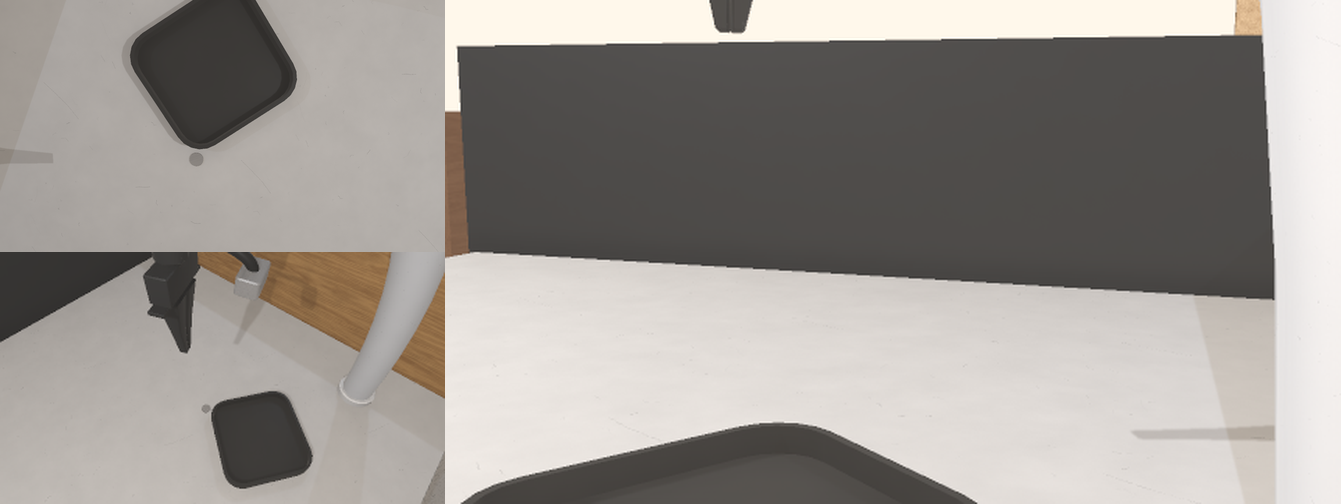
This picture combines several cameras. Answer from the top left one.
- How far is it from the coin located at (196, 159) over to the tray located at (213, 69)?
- 148 mm
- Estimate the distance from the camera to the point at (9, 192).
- 407 mm
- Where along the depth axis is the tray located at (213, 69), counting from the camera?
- 397 mm
